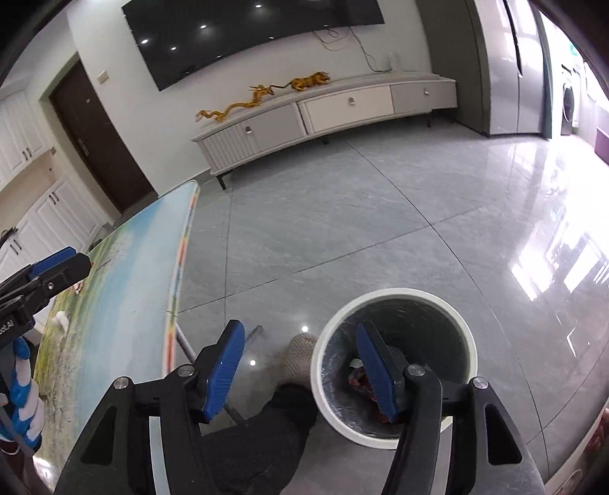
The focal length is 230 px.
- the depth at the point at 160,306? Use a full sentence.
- In camera coordinates, the point at 160,306 has a depth of 0.212 meters.
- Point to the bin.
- 392,293
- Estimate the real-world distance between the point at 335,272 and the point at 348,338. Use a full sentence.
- The point at 335,272 and the point at 348,338 are 0.376 meters apart.
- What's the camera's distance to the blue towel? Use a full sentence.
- I can't see the blue towel here.
